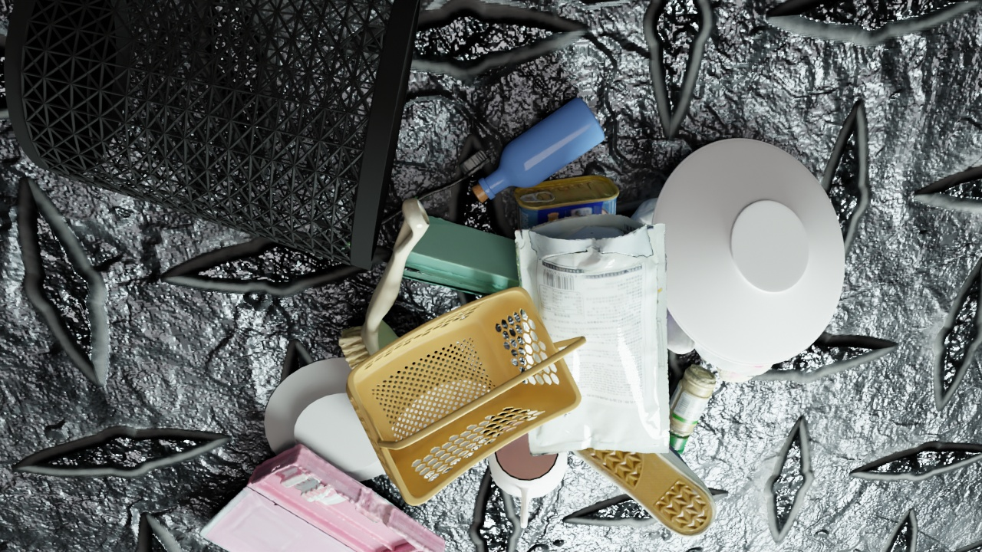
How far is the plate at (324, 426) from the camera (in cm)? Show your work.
Opposite edges: (321, 360), (360, 481)
Real span ≈ 14.1 cm
Span in pixels = sqrt((360 - 321)^2 + (481 - 360)^2) = 127 px
Focal length ≈ 700 px
Depth = focal length * real span / span in pixels = 700 * 14.1 / 127 = 77.7 cm
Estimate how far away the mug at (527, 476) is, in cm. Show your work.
Opposite edges: (487, 457), (527, 525)
Real span ≈ 8.8 cm
Span in pixels = sqrt((527 - 487)^2 + (525 - 457)^2) = 79 px
Depth = focal length * real span / span in pixels = 700 * 8.8 / 79 = 78.0 cm
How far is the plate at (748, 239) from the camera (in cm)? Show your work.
Opposite edges: (748, 139), (748, 365)
Real span ≈ 22.2 cm
Span in pixels = 365 - 139 = 226 px
Depth = focal length * real span / span in pixels = 700 * 22.2 / 226 = 68.8 cm
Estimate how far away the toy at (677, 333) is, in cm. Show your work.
Opposite edges: (634, 212), (747, 380)
Real span ≈ 21.2 cm
Span in pixels = sqrt((747 - 634)^2 + (380 - 212)^2) = 202 px
Depth = focal length * real span / span in pixels = 700 * 21.2 / 202 = 73.5 cm
